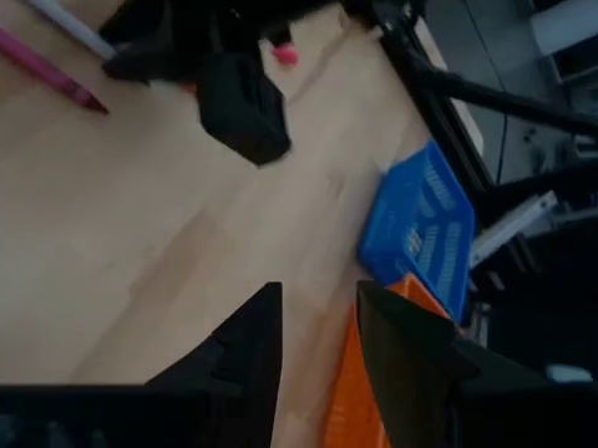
Q: How far forward along the tool axis does the pink crayon at (66, 87) sit relative to the gripper's fingertips? Roughly is fine.
A: That'd be 131mm.
Q: Which way, up or down in its own camera frame, should the end effector shift to point directly at the pink crayon at (66, 87)?
A: Should be up.
Q: Compute the lateral displacement of the pink crayon at (66, 87) from the center of the fingertips. Roughly is fine.
A: Something like 129mm to the left.
